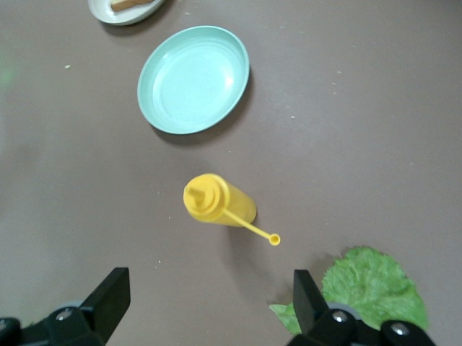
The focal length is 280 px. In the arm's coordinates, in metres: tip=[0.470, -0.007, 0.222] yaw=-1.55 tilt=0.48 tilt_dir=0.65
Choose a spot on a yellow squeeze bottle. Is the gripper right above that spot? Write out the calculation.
Yellow squeeze bottle: at (212, 201)
Spot straight below the gripper: (274, 260)
Offset right in the picture ≈ -0.030 m
Offset up in the picture ≈ 0.059 m
Picture right, in the arm's axes = (cos(yaw), sin(yaw)) = (cos(-1.55), sin(-1.55)) = (0.021, -1.000)
Picture up, in the arm's axes = (-sin(yaw), cos(yaw)) = (1.000, 0.021)
Move = offset right × picture right + offset up × picture up = -0.030 × (0.021, -1.000) + 0.059 × (1.000, 0.021) = (0.058, 0.031) m
New position = tip + move = (0.470, -0.007) + (0.058, 0.031) = (0.528, 0.024) m
Distance to move = √(0.058² + 0.031²) = 0.066 m
Lined up (within 0.02 m)? 0.066 ≥ 0.02, so no
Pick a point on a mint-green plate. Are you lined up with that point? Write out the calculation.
Mint-green plate: at (195, 76)
Spot straight below the gripper: (274, 260)
Offset right in the picture ≈ -0.118 m
Offset up in the picture ≈ 0.306 m
Picture right, in the arm's axes = (cos(yaw), sin(yaw)) = (cos(-1.55), sin(-1.55)) = (0.021, -1.000)
Picture up, in the arm's axes = (-sin(yaw), cos(yaw)) = (1.000, 0.021)
Move = offset right × picture right + offset up × picture up = -0.118 × (0.021, -1.000) + 0.306 × (1.000, 0.021) = (0.304, 0.124) m
New position = tip + move = (0.470, -0.007) + (0.304, 0.124) = (0.774, 0.117) m
Distance to move = √(0.304² + 0.124²) = 0.328 m
Lined up (within 0.02 m)? 0.328 ≥ 0.02, so no
